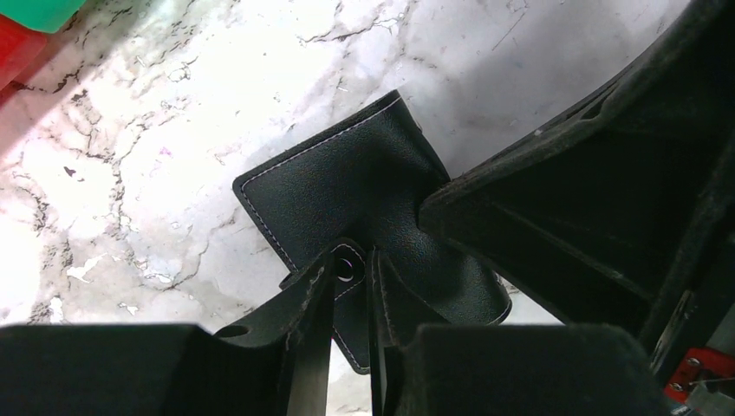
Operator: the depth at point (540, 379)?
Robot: 3.1 cm.
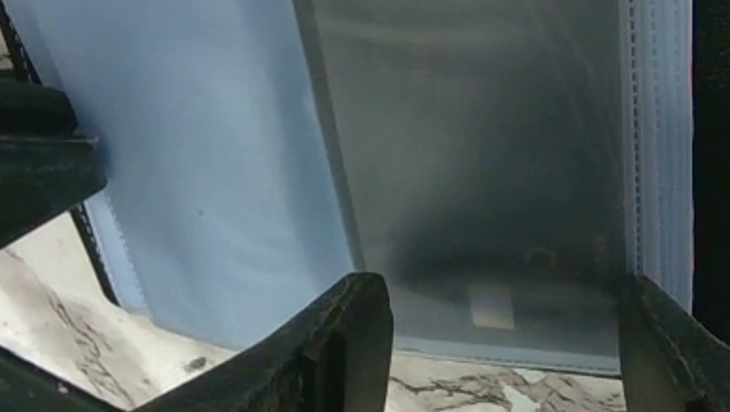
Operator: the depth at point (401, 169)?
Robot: 15.3 cm.
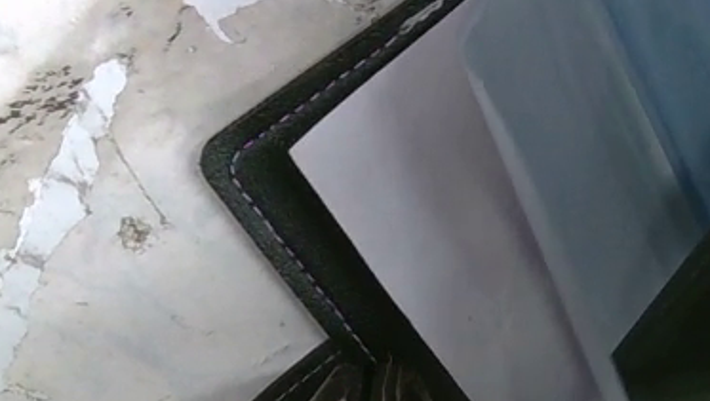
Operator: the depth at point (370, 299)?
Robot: 14.6 cm.
